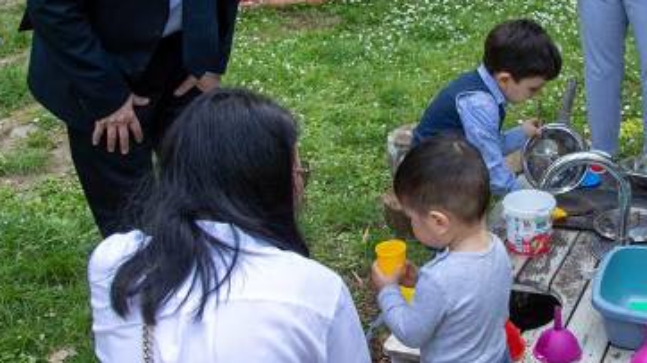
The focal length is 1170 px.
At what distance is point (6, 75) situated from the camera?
23.1 ft

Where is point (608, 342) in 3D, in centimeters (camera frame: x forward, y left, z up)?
(322, -80, -45)

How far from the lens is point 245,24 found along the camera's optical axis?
26.3 feet

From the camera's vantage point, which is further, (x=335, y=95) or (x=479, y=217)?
(x=335, y=95)

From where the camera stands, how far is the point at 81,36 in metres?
3.22

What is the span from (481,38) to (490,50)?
3.61 metres

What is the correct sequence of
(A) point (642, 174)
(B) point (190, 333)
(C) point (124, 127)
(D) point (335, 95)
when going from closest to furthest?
(B) point (190, 333) < (C) point (124, 127) < (A) point (642, 174) < (D) point (335, 95)

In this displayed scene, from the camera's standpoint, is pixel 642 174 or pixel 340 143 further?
pixel 340 143

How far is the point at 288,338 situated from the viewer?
2.04 meters

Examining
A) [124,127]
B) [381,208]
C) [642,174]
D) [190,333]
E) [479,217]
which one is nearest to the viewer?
[190,333]

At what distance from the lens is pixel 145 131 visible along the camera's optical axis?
3.62 metres

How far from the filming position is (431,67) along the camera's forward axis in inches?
267

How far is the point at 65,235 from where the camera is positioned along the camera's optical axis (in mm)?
4893

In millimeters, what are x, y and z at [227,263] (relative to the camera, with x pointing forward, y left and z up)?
(2041, 163, -141)

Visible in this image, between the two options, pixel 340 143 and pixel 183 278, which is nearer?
pixel 183 278

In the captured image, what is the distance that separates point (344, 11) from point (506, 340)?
5.41 meters

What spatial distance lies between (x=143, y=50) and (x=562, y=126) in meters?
1.59

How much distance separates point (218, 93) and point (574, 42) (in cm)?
536

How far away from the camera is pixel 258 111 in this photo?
2167 millimetres

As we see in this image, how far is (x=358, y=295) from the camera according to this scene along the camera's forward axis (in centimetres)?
431

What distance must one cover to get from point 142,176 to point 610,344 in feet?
4.84

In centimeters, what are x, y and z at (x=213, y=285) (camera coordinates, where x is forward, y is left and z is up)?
(201, 18, -18)

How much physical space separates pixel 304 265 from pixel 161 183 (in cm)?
32
